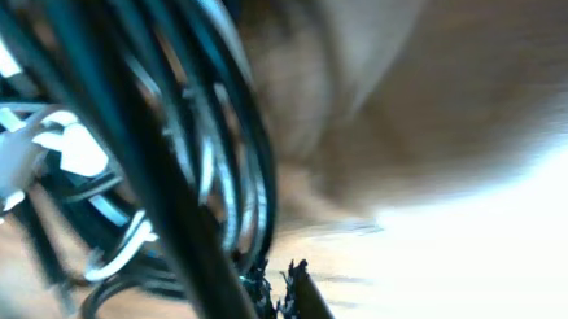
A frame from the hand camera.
Q1. What is the depth value of the surface at column 119, row 306?
A1. The surface at column 119, row 306 sits about 22.1 cm away.

Q2. I want the depth gap: how far behind the surface at column 388, row 135 is the surface at column 30, row 284?
A2. Depth difference is 20.1 cm.

Q3. Report the depth value at the surface at column 248, row 33.
A3. The depth is 9.0 cm.

Q4. Work out how far the surface at column 488, row 7 is from the camera's viewpoint.
A4. Around 6.7 cm.

Q5. Find the distance between the surface at column 212, row 160 and the surface at column 388, row 135.
A5. About 3.8 cm, straight-line.

